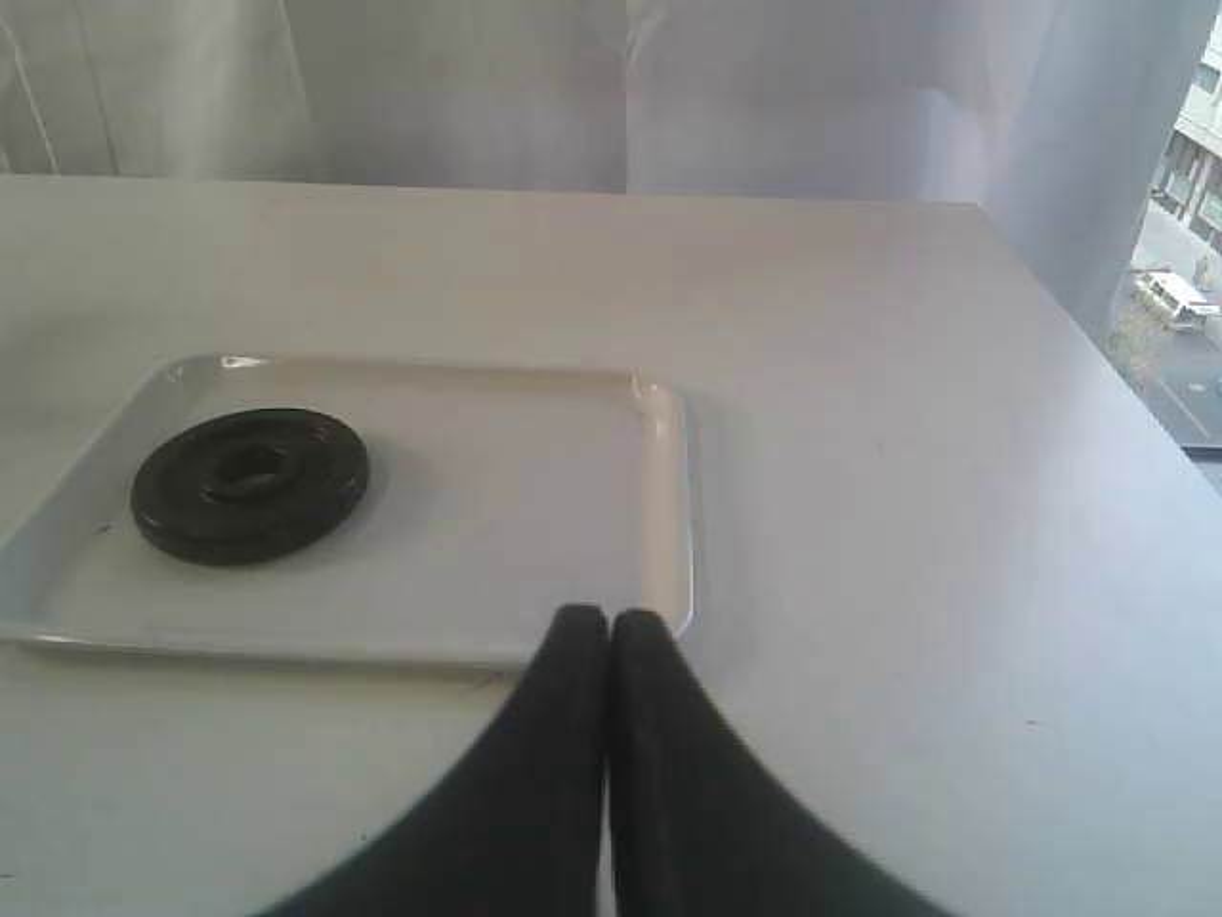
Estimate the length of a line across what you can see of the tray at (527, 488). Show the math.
Real size ≈ 23.7 cm
Edges: (44, 499), (687, 521)
Size in pixels = √((687 - 44)² + (521 - 499)²) = 643 px
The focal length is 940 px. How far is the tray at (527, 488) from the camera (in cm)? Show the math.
Depth = focal length × real size / size in pixels = 940 × 23.7 / 643 = 34.6 cm
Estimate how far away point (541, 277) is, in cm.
52.6
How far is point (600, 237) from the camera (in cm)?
57.1
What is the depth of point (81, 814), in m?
0.250
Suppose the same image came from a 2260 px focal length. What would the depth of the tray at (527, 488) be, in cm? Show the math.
Depth = focal length × real size / size in pixels = 2260 × 23.7 / 643 = 83.3 cm
